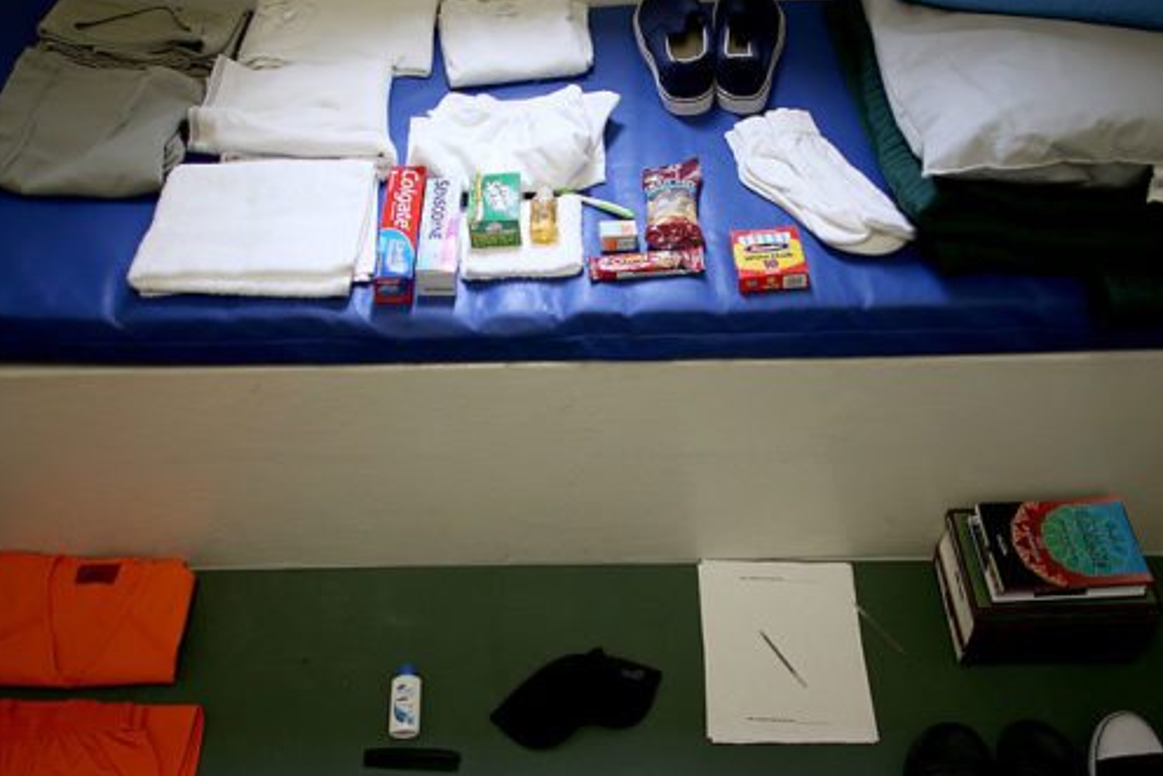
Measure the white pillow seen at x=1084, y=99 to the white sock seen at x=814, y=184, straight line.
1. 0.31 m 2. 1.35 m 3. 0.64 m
1. 0.31 m
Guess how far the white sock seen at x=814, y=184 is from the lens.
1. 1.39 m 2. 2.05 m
1. 1.39 m
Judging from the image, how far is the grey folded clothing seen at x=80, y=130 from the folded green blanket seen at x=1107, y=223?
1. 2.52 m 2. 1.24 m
2. 1.24 m
